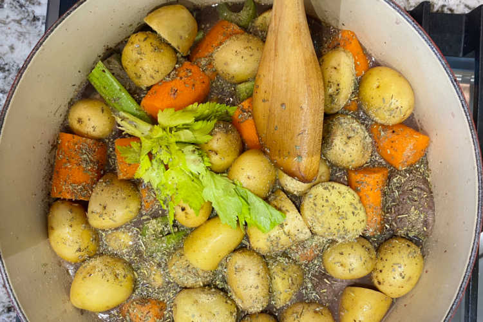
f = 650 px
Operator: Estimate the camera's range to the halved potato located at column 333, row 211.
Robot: about 15.3 inches
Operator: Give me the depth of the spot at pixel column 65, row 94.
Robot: about 16.1 inches
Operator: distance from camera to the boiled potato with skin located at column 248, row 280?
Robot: about 15.2 inches
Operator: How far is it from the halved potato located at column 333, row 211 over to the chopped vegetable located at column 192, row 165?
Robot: about 3.5 inches
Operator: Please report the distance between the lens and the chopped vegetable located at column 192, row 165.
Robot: about 14.8 inches
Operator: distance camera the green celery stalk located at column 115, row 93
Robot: about 16.1 inches
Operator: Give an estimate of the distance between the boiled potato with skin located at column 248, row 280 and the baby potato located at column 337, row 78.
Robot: about 5.2 inches
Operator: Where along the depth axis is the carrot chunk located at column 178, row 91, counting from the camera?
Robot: about 15.7 inches
